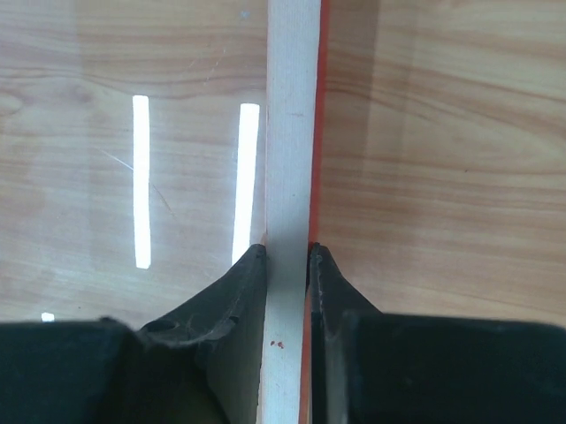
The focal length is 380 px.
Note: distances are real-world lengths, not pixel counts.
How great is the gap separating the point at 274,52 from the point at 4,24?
130 millimetres

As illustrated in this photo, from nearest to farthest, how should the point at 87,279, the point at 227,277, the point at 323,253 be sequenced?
the point at 227,277, the point at 323,253, the point at 87,279

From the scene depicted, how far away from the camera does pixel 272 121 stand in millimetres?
128

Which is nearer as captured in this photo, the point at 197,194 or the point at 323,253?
the point at 323,253

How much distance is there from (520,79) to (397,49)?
47mm

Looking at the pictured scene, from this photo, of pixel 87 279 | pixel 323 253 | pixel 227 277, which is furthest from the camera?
pixel 87 279

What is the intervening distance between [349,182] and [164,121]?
86mm

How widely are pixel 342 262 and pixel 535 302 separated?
0.085 meters

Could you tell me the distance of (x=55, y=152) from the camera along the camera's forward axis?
18.4cm

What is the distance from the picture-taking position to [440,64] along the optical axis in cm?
14.1

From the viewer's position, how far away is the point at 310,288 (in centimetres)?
9.8

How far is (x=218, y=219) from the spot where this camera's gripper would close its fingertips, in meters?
0.043

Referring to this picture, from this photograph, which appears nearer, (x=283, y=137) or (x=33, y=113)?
(x=283, y=137)

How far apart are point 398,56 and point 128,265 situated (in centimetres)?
15.9

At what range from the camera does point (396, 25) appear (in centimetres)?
14.0

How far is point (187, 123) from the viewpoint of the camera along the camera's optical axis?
6.57 inches

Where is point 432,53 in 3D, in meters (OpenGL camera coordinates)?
(0.057, 0.060, -0.140)

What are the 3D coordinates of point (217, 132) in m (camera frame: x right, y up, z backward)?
(-0.028, 0.034, -0.165)

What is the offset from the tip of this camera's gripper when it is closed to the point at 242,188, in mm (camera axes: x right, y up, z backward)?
(-18, 28, -21)

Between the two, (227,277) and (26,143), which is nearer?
(227,277)

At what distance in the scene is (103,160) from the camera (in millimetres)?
180

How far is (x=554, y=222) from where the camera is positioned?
149mm

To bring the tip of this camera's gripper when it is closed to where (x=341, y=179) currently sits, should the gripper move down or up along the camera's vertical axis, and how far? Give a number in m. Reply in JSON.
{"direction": "up", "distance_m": 0.031}

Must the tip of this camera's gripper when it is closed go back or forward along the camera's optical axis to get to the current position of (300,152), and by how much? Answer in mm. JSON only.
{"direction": "back", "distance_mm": 23}

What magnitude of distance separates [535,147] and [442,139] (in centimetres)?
3.5

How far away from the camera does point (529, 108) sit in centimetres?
13.9

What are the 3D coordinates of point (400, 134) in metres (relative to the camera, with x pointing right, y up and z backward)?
(0.047, 0.031, -0.151)
